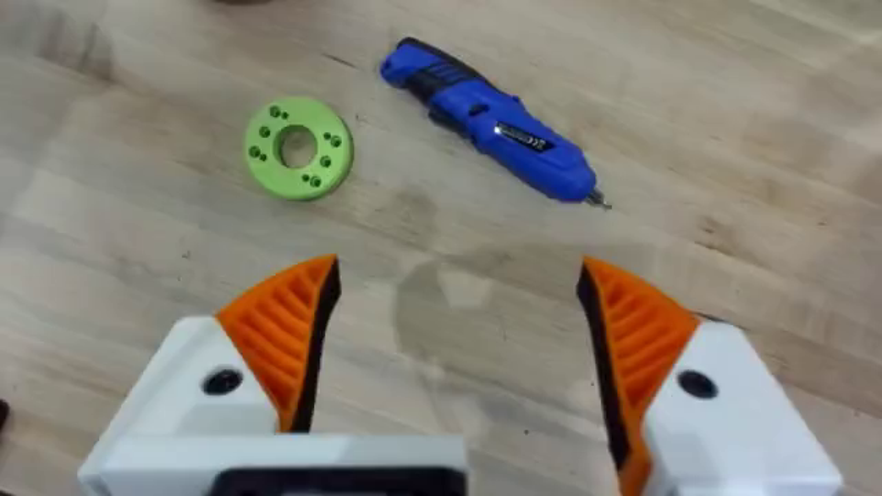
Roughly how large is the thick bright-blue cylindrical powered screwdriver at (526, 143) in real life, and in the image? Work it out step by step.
True span: about 21.8 cm
Edge pixels: (391, 51), (601, 195)
Apparent span = sqrt((601 - 391)^2 + (195 - 51)^2) = 255 px
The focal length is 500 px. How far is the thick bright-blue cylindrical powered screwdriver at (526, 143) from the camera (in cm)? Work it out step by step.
Depth = focal length * true span / apparent span = 500 * 21.8 / 255 = 42.7 cm
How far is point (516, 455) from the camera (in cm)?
43.8
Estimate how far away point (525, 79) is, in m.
0.449
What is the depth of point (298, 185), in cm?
42.3
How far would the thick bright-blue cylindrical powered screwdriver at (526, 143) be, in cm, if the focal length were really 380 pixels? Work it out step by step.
Depth = focal length * true span / apparent span = 380 * 21.8 / 255 = 32.5 cm
